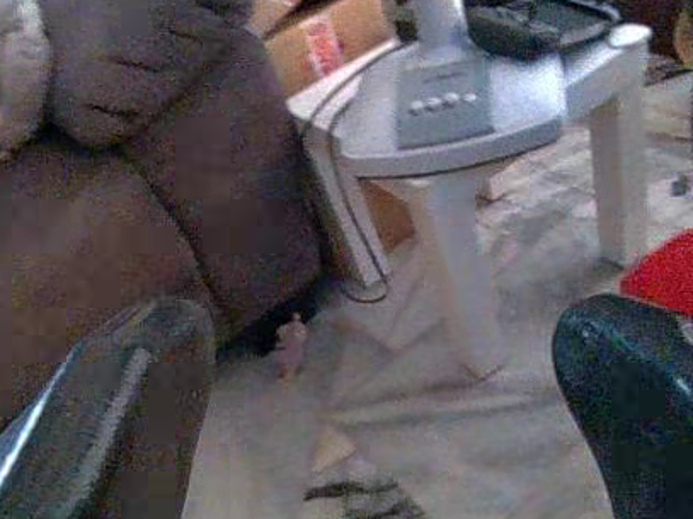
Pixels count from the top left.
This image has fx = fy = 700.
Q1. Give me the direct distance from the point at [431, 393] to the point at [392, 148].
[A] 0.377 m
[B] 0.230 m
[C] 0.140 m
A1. A

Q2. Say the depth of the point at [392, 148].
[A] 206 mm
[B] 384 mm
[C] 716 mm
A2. C

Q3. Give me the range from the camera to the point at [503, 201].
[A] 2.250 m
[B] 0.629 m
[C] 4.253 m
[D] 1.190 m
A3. D

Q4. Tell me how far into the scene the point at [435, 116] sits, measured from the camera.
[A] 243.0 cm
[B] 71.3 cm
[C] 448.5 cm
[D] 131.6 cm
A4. B

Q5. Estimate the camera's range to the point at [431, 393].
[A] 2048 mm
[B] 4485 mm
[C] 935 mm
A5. C

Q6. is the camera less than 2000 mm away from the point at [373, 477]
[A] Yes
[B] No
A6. A

